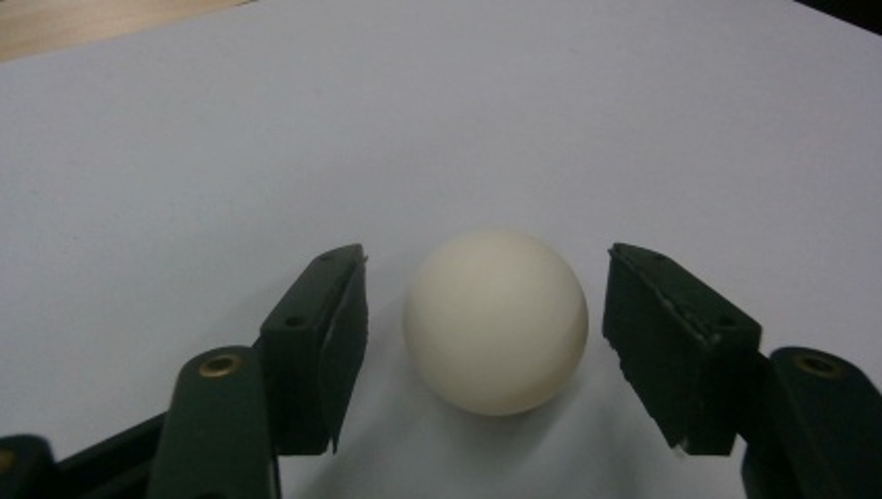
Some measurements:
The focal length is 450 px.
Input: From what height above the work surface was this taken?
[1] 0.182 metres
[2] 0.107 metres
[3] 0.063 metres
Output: 2
